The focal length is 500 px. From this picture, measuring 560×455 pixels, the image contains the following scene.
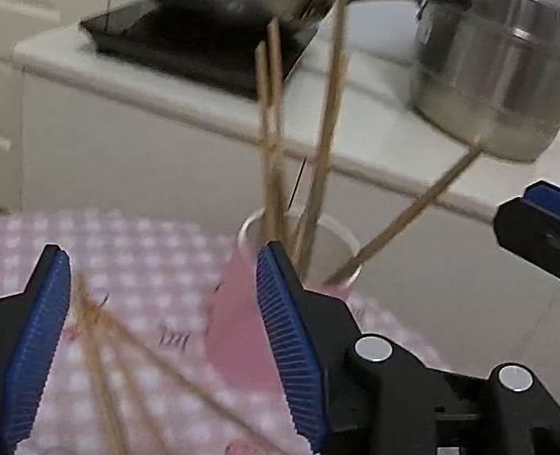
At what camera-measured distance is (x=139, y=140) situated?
22.70 inches

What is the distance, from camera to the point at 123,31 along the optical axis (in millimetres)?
581

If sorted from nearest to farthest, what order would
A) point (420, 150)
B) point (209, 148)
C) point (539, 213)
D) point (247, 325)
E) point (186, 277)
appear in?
point (539, 213)
point (247, 325)
point (186, 277)
point (209, 148)
point (420, 150)

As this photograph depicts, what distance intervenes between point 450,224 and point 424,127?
18.6 cm

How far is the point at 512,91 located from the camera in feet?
1.947

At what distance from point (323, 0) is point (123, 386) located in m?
0.533

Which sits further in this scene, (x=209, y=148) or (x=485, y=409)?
(x=209, y=148)

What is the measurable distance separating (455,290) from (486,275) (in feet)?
0.142

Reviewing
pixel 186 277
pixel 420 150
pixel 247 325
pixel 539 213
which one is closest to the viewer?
pixel 539 213

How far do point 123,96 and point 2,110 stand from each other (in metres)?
0.885

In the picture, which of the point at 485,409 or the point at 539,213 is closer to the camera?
the point at 485,409

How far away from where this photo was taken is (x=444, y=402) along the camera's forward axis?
82 millimetres

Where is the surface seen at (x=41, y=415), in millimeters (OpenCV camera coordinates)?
(-141, 126, 276)

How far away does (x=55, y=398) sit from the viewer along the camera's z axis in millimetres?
291

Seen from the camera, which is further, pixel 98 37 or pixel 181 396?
pixel 98 37

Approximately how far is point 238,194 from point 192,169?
0.204 ft

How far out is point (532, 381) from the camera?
0.079 meters

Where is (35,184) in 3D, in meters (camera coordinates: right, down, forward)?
(-0.345, -0.055, 0.649)

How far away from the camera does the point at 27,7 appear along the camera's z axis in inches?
40.19

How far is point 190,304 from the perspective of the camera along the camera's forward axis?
398mm

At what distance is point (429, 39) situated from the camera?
0.651 m

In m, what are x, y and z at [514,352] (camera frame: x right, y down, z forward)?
(0.336, 0.187, 0.636)

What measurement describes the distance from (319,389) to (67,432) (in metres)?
0.256
